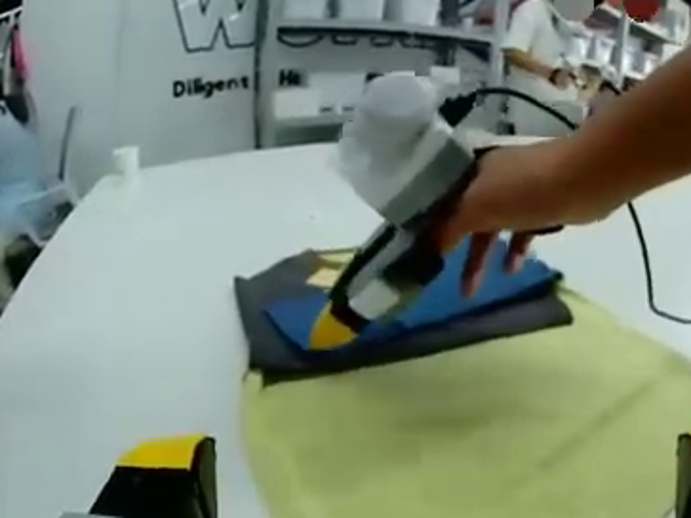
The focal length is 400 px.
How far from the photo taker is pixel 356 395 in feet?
0.933

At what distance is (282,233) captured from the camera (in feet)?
1.841

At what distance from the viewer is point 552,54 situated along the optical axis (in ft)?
4.793

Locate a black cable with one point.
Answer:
(655, 307)

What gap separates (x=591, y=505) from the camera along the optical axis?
17.3 centimetres

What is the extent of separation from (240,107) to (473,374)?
2.614 m

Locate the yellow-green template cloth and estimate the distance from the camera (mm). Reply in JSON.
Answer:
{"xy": [465, 469], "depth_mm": 217}

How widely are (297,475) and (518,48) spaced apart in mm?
1773

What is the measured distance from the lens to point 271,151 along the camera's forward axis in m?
1.090

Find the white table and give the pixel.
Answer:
(103,298)

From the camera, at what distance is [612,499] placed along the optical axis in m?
0.172

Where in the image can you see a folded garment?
(414,311)

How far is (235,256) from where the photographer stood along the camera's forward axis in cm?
50.2

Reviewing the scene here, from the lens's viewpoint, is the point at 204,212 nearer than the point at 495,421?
No

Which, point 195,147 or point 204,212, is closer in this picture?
point 204,212

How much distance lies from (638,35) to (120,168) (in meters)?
4.763

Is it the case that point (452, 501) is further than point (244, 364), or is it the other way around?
point (244, 364)

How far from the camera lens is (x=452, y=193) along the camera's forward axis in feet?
0.756

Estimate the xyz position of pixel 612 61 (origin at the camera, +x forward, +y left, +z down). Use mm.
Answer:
(2743, -2281, -1834)

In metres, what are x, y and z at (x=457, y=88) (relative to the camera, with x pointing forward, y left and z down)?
(2.346, -0.669, -1.093)

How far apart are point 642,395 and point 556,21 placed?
71.48 inches
